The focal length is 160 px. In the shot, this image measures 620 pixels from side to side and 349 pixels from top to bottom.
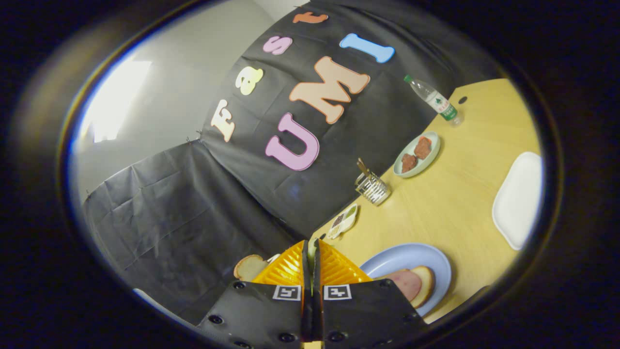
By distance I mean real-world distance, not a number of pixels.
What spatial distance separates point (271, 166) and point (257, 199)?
11.33 inches

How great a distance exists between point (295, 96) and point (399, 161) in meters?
0.67

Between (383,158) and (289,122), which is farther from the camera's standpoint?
(289,122)

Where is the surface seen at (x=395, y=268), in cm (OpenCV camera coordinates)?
(14.8, 18.4, 21.8)

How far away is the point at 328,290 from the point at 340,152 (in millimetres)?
796

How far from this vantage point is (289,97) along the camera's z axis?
0.78m

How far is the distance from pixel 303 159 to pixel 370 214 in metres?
0.54

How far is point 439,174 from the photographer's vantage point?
0.32 meters

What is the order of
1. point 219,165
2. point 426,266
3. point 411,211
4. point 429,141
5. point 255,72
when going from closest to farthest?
point 426,266, point 411,211, point 429,141, point 255,72, point 219,165

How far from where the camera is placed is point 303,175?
93.0cm

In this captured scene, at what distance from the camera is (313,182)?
0.92 m

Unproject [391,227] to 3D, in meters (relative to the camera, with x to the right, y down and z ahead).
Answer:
(0.195, 0.137, 0.355)

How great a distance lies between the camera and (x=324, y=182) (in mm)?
902

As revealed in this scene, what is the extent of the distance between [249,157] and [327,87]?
28.44 inches

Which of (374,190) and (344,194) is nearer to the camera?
(374,190)

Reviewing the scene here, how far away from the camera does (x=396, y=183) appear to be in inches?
20.13

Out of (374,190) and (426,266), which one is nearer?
(426,266)

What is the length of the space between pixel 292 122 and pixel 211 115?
2.768 ft

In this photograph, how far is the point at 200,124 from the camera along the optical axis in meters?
1.15

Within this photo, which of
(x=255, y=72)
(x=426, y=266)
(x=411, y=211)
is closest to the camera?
(x=426, y=266)

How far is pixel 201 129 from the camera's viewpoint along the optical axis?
1.16m

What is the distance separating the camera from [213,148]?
1.11m

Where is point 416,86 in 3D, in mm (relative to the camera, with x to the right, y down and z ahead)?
(304, -322, 315)
